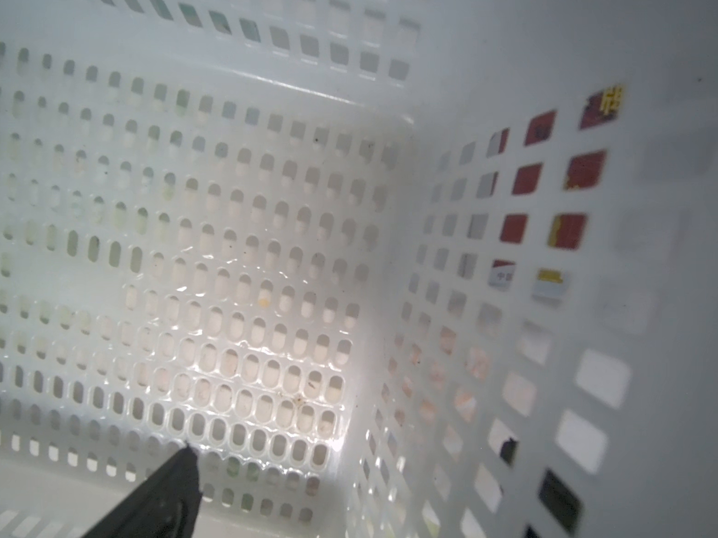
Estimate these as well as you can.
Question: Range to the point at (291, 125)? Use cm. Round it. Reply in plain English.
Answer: The point at (291, 125) is at a depth of 14 centimeters.

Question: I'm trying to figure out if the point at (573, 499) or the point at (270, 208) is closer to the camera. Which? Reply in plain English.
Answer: Out of the point at (573, 499) and the point at (270, 208), closest to the camera is the point at (573, 499).

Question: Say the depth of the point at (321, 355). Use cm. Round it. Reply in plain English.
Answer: The depth at the point at (321, 355) is 15 centimeters.

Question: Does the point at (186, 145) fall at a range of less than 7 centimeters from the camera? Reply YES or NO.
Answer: NO

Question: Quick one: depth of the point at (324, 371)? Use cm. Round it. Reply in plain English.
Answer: The estimated depth of the point at (324, 371) from the camera is 15 centimeters.

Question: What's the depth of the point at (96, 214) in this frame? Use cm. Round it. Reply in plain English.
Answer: The camera sees the point at (96, 214) at a depth of 15 centimeters.

